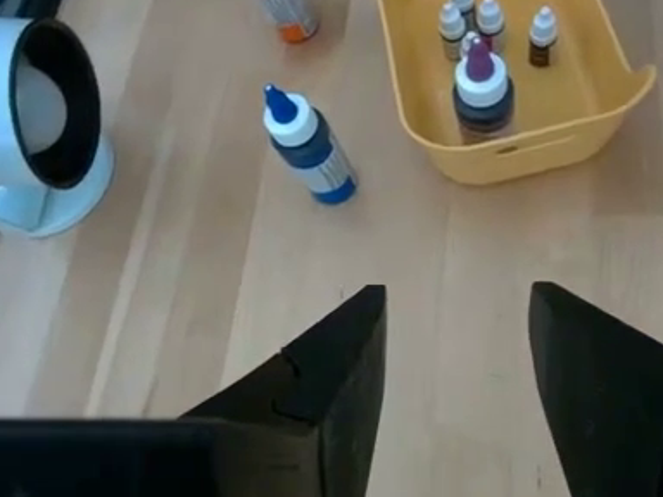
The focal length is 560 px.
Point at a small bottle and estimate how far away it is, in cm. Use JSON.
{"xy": [301, 138], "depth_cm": 31.7}
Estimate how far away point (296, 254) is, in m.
0.386
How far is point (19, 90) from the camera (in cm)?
33.2
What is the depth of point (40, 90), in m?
0.347
